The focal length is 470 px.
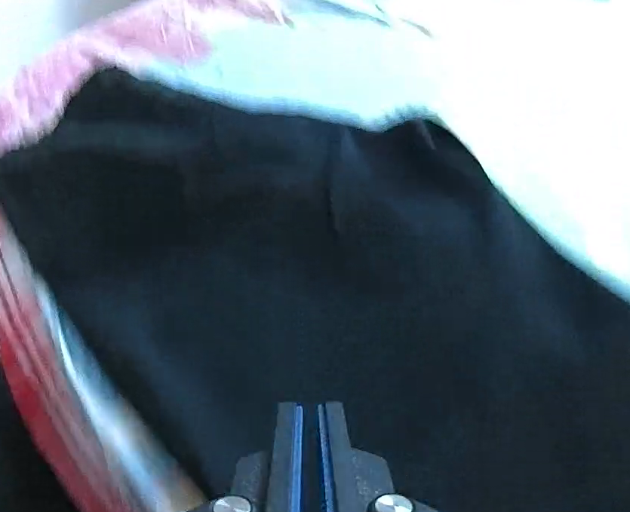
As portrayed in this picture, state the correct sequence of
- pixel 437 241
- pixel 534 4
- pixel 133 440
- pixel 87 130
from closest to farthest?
1. pixel 133 440
2. pixel 437 241
3. pixel 87 130
4. pixel 534 4

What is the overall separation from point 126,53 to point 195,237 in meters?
0.376

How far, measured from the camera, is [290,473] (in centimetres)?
8.7

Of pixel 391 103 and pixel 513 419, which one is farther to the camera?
pixel 391 103

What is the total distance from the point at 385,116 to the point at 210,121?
13.2 centimetres

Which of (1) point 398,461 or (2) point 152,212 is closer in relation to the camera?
(1) point 398,461

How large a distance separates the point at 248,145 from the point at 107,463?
196 millimetres

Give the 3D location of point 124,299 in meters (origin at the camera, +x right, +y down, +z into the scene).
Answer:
(-0.104, 0.023, 0.237)

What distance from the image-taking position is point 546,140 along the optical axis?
1.002 ft

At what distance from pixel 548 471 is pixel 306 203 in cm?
18.0

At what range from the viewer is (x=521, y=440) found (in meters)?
0.162

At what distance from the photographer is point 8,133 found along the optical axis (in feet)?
1.420

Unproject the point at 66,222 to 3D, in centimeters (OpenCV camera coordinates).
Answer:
(-16.2, -2.4, 27.2)

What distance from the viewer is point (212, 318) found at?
22.1 cm

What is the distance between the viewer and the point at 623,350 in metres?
0.178

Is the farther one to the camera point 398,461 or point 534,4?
point 534,4

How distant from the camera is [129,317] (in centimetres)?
22.9

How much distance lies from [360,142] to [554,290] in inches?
5.51

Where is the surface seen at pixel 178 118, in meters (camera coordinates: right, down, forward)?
(-0.093, -0.097, 0.302)

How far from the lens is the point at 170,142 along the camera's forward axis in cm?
28.6

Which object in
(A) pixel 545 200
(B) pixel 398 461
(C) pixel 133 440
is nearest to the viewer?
(B) pixel 398 461

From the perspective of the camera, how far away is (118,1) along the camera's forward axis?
188.4 centimetres

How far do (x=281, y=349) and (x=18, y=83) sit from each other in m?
0.584
